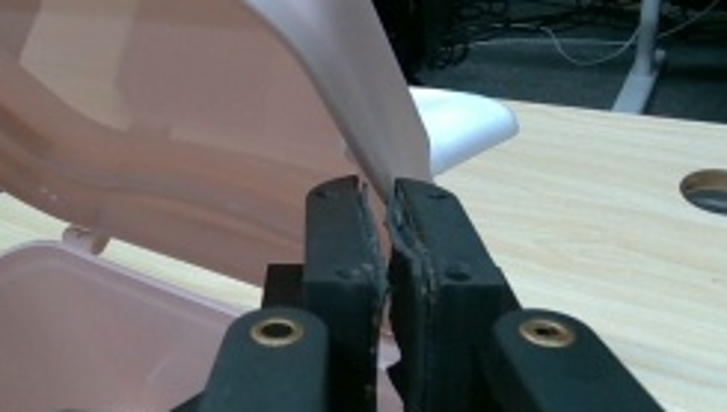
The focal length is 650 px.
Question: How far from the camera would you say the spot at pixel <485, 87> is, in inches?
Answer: Roughly 70.9 inches.

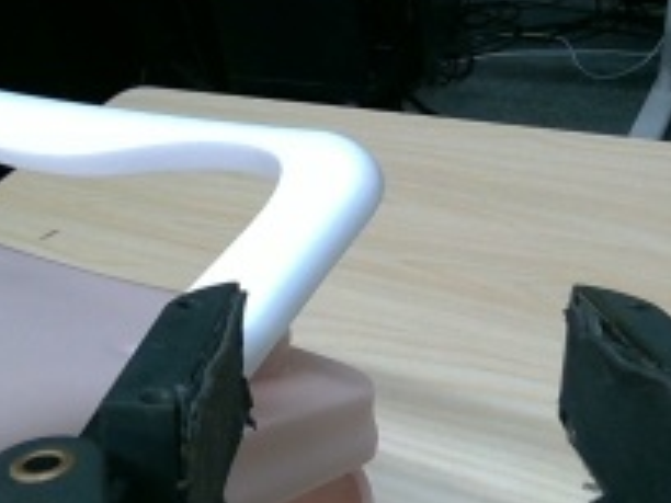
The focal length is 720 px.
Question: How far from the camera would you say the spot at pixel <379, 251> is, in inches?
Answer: Roughly 17.8 inches.

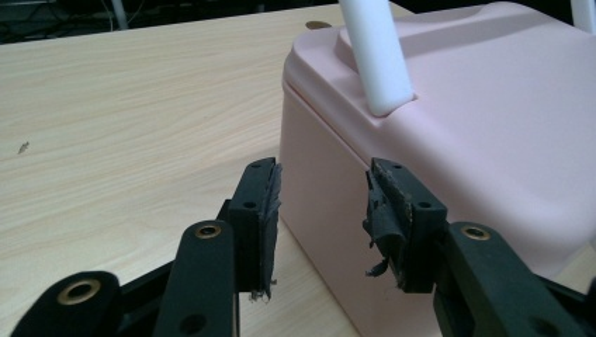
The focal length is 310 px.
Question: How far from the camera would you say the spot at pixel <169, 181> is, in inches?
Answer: Roughly 10.6 inches.

